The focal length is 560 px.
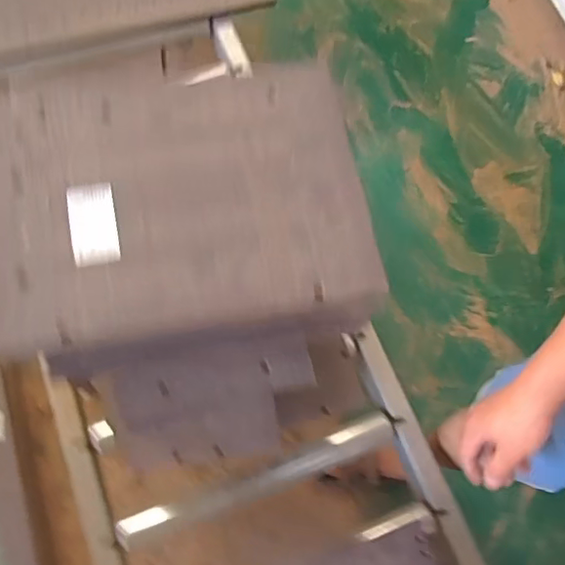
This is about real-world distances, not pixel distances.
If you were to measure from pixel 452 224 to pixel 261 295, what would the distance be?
1.115 metres

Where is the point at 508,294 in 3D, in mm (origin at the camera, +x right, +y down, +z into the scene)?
(568, 32, 1425)

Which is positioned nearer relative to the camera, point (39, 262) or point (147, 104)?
point (39, 262)

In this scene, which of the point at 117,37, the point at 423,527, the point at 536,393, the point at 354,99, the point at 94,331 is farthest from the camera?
the point at 354,99

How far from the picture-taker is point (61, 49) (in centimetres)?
122.6

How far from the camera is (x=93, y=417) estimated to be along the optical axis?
959mm

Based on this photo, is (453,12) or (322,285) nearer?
(322,285)

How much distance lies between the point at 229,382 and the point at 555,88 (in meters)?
1.460

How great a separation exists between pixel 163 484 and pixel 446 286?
843 millimetres

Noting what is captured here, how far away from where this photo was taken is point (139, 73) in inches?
51.11

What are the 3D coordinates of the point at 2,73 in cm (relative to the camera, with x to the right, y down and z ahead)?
(-59.4, -44.0, 119.5)

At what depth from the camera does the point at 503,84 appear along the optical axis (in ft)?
5.496

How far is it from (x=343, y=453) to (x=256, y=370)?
34.9cm

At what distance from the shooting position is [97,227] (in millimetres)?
510

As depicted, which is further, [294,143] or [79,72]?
[79,72]

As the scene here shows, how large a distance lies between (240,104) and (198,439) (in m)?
0.412

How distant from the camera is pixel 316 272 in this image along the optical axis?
502 mm

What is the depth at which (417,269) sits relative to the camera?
141.4 cm

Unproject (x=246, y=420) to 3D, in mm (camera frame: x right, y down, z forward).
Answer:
(-47, 180, 724)

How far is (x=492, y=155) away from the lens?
1570mm

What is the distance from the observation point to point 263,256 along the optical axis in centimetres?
50.5

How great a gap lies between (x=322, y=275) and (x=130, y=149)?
0.220m

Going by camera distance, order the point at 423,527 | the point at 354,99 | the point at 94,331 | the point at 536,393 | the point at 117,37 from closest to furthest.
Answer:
the point at 94,331, the point at 536,393, the point at 423,527, the point at 117,37, the point at 354,99
